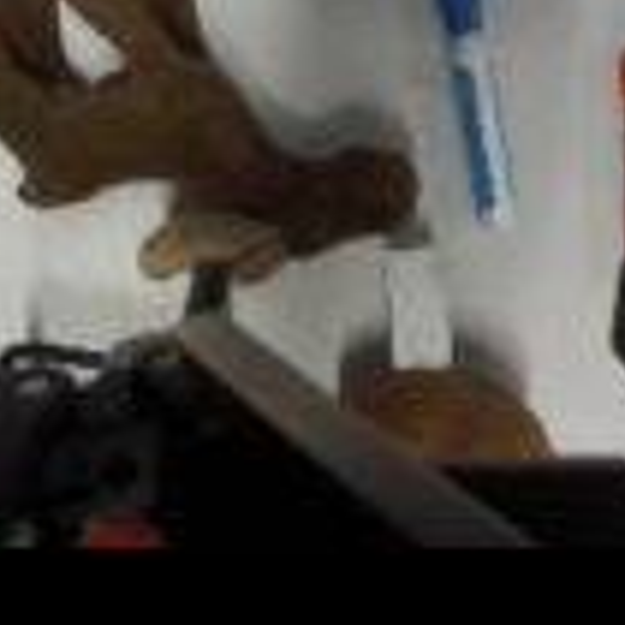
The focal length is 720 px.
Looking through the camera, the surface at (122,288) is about 0.376 m away.
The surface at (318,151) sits 0.344 m from the camera.
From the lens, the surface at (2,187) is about 0.356 m away.
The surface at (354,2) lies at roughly 0.316 m from the camera.
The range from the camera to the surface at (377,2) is 0.315 m.
